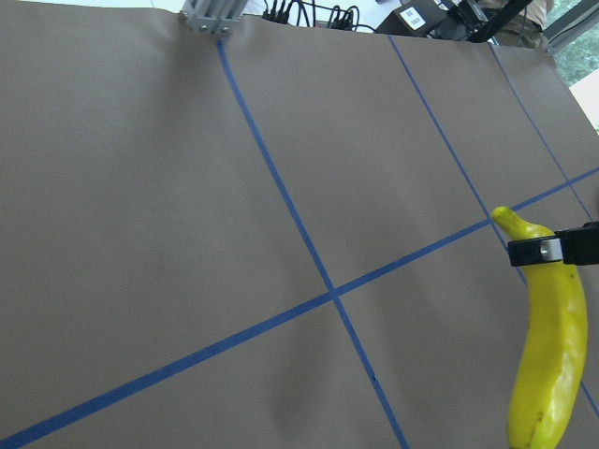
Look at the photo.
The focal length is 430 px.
Input: Between the spot at pixel [235, 367] and the spot at pixel [164, 126], how much farther out is the latter?
[A] 0.065 m [B] 0.278 m [C] 0.135 m
Output: [A]
Input: Between the spot at pixel [94, 431] and the spot at pixel [155, 199], how much farther out is the latter?
[A] 0.105 m [B] 0.034 m [C] 0.184 m [D] 0.060 m
Output: [A]
Input: Between the spot at pixel [182, 137] and the spot at pixel [478, 67], how much farther out is the latter?
[A] 3.517 m [B] 1.859 m [C] 0.519 m [D] 0.982 m
Output: [C]
Input: How far away does the spot at pixel [508, 91] sit from the point where this was shot?
[A] 1.034 m [B] 0.620 m
Output: [A]
